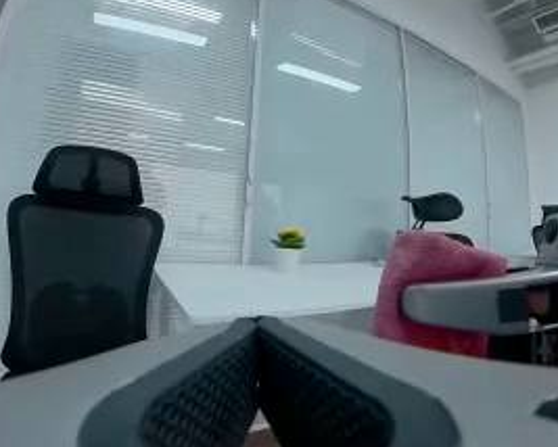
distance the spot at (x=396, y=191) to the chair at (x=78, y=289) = 1.67 m.
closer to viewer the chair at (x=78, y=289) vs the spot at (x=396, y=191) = The chair at (x=78, y=289).
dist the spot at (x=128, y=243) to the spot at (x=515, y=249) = 3.34 m.
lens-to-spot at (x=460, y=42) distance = 2.27 m.
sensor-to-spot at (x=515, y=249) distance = 2.80 m.
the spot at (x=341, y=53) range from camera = 1.60 m.
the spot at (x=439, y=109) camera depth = 2.09 m.
